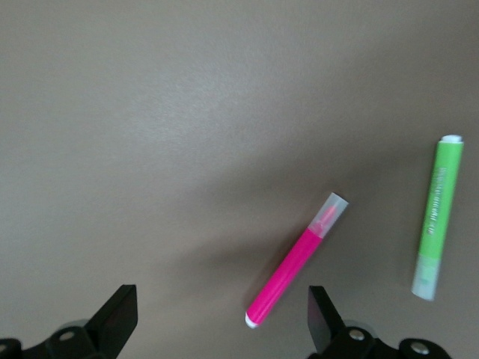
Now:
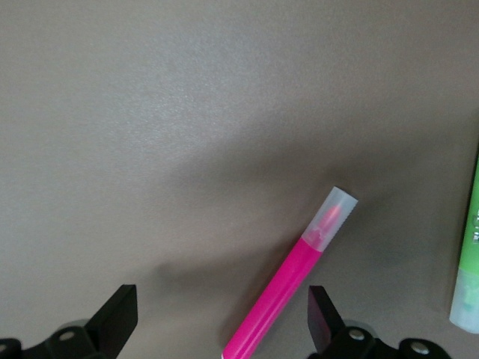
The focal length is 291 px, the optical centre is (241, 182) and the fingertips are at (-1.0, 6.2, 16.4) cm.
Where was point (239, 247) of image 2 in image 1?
[262, 233]
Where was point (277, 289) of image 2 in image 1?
[289, 263]
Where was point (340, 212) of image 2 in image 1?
[335, 210]
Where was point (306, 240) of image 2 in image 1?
[311, 229]
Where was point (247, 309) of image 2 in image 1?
[268, 277]
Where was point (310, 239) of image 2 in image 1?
[314, 229]
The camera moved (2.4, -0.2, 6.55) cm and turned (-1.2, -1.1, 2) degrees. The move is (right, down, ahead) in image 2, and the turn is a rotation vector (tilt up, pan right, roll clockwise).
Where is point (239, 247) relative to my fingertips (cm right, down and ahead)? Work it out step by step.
Same point in image 1: (262, 233)
Lens distortion: small
With the camera's turn undone = (262, 233) rotated by (1.2, 1.1, -2) degrees = (269, 226)
Disparity in x = 269 - 239 = 30 px
Pixels from centre = 269 - 241 = 28 px
Depth = (focal length * move right - pixels from centre * move ahead) / disparity = (291 * 2.4 - 28 * 6.55) / 30 = (698.4 - 183.4) / 30 = 515 / 30 = 17.2 cm
Right of the camera = (x - centre x) * depth / focal length = (239 - 241) * 17.2 / 291 = -0.1 cm
Down from the camera = (y - centre y) * depth / focal length = (247 - 182) * 17.2 / 291 = 3.8 cm
From the fingertips = (right, down, depth) - fingertips = (-0.1, 3.8, 17.2) - (-1.0, 6.2, 16.4) = (0.9, -2.4, 0.8) cm
Between the fingers? no
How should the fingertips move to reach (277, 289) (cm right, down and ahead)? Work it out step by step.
Same point in image 1: (289, 263)
Lens distortion: small
With the camera's turn undone = (289, 263) rotated by (1.2, 1.1, -2) degrees = (297, 255)
Disparity in y = 255 - 289 = -34 px
Pixels from centre = 255 - 182 = 73 px
Depth = (focal length * move down - pixels from centre * move ahead) / disparity = (291 * (-0.2) - 73 * 6.55) / (-34) = (-58.2 - 478.15) / (-34) = -536.35 / (-34) = 15.8 cm
Right of the camera = (x - centre x) * depth / focal length = (277 - 241) * 15.8 / 291 = 2.0 cm
Down from the camera = (y - centre y) * depth / focal length = (289 - 182) * 15.8 / 291 = 5.8 cm
From the fingertips = (right, down, depth) - fingertips = (2.0, 5.8, 15.8) - (-1.0, 6.2, 16.4) = (3.0, -0.4, -0.6) cm
Between the fingers? maybe
